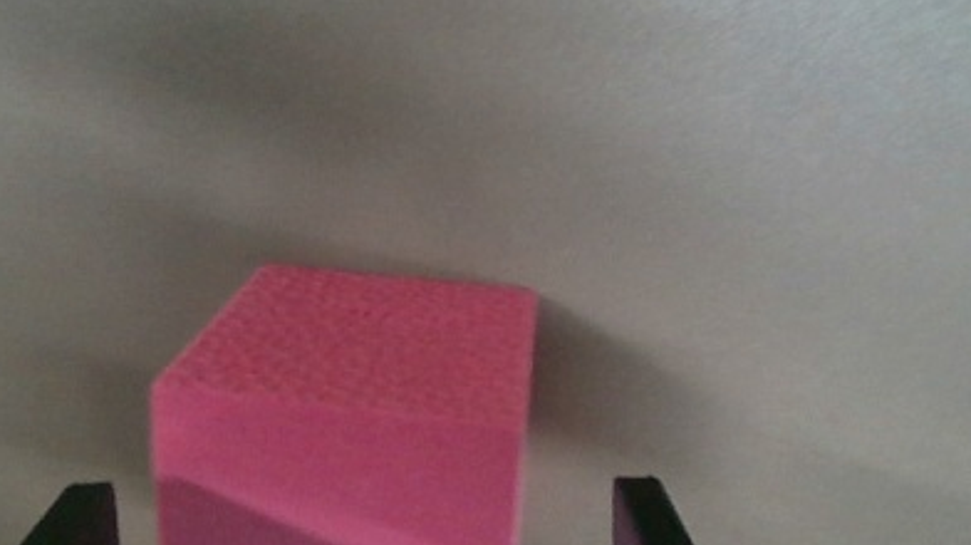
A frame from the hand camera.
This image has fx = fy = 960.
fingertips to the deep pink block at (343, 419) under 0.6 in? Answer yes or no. No
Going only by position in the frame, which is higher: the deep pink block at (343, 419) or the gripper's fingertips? The deep pink block at (343, 419)
